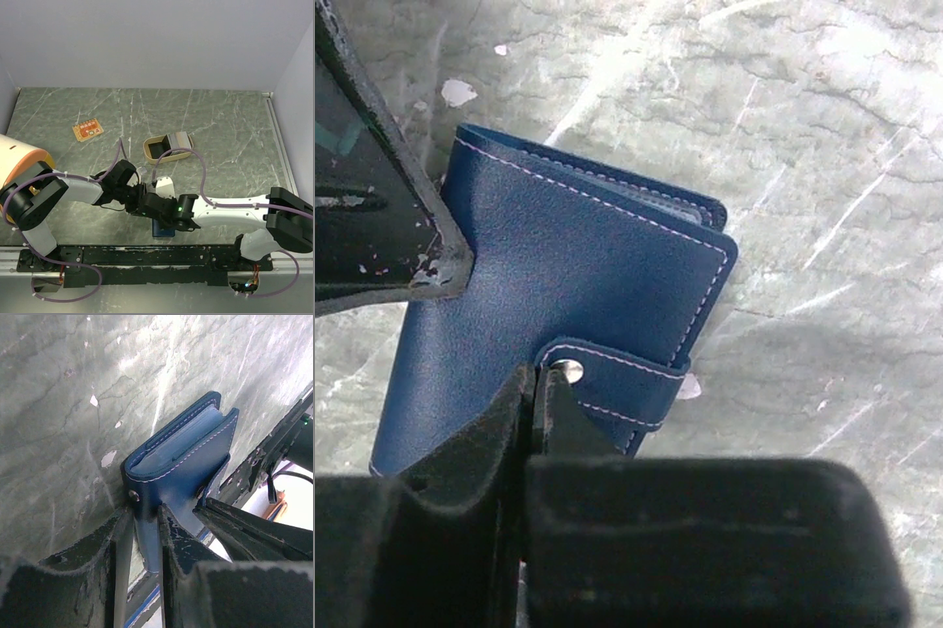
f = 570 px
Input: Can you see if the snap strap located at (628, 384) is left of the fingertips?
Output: No.
